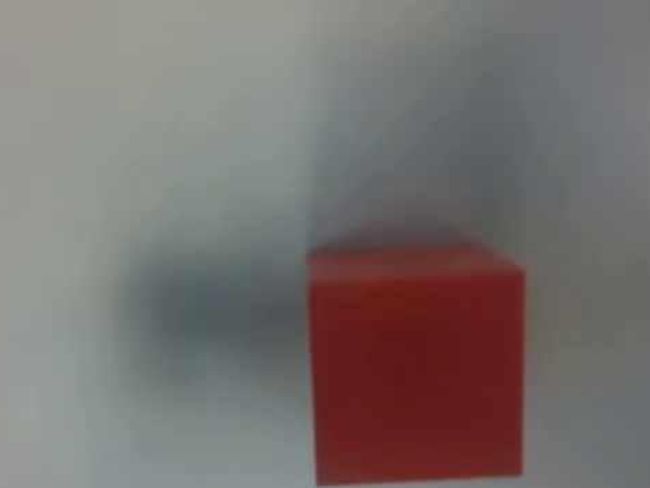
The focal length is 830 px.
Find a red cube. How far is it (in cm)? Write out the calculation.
Location: (415, 324)
Edge pixels: (313, 368), (522, 359)
Apparent size = sqrt((522 - 313)^2 + (368 - 359)^2) = 209 px
True size ≈ 4.0 cm
Distance = focal length * true size / apparent size = 830 * 4.0 / 209 = 15.9 cm
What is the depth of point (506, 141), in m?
0.194
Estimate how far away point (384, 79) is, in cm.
19.1
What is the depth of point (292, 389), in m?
0.208
